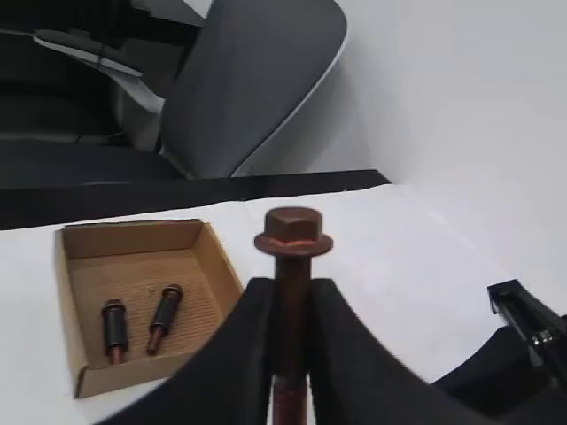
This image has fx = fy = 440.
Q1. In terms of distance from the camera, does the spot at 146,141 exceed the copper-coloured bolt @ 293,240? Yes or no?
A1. Yes.

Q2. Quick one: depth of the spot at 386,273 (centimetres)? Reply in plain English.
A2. In camera coordinates, the spot at 386,273 has a depth of 61.9 cm.

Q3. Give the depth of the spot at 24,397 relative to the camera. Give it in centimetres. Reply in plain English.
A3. The z-distance from the camera to the spot at 24,397 is 31.8 cm.

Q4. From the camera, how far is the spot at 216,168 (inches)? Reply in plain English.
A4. From the viewpoint of this photo, the spot at 216,168 is 36.3 in away.

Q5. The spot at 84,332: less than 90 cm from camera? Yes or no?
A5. Yes.

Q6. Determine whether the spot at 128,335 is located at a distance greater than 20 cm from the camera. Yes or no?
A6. Yes.

